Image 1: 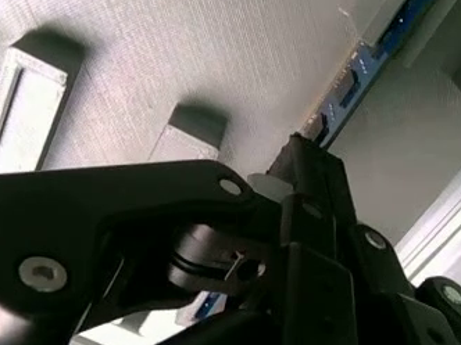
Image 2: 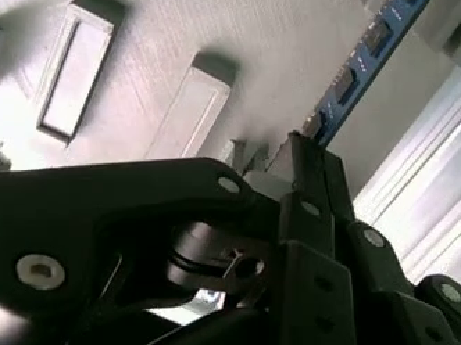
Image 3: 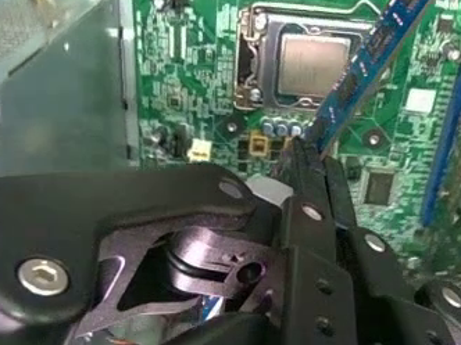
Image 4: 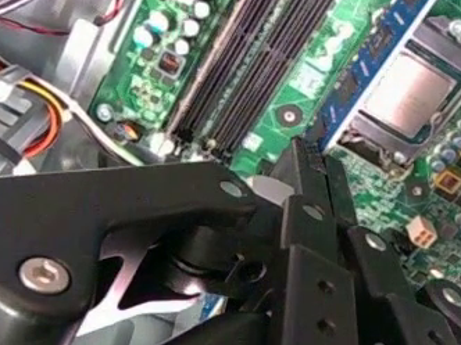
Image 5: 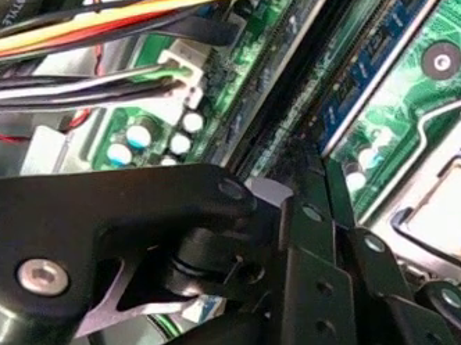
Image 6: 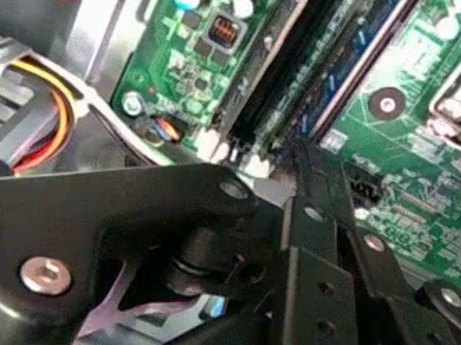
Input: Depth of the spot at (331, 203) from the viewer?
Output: approx. 142 millimeters
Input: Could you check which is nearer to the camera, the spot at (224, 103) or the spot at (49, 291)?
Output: the spot at (49, 291)
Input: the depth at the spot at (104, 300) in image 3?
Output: approx. 97 millimeters
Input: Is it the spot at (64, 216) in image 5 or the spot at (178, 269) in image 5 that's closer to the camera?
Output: the spot at (64, 216) in image 5
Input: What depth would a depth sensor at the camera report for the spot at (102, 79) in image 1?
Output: approx. 168 millimeters
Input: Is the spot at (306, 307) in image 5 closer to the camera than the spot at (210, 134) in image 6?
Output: yes
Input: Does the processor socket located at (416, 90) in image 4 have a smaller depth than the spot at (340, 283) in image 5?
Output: no
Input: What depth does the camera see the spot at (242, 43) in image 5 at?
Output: approx. 168 millimeters
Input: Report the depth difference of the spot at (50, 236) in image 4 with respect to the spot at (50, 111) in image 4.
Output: approx. -161 millimeters
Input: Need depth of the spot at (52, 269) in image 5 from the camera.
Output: approx. 76 millimeters
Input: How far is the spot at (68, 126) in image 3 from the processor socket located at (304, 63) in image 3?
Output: approx. 115 millimeters
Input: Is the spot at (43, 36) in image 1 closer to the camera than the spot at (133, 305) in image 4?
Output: no
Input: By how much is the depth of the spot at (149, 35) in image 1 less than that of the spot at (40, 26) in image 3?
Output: 49 millimeters
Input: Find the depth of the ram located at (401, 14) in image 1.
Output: approx. 131 millimeters
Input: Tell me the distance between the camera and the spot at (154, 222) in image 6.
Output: approx. 101 millimeters
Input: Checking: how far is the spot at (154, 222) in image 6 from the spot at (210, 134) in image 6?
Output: approx. 80 millimeters
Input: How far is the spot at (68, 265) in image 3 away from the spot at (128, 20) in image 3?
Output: approx. 221 millimeters
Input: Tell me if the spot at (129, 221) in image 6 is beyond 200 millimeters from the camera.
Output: no
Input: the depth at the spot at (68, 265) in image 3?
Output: approx. 78 millimeters
